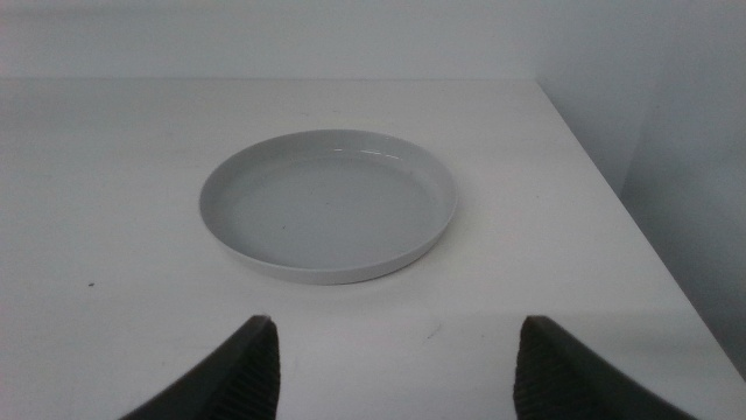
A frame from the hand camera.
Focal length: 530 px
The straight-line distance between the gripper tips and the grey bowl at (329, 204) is 29 centimeters.
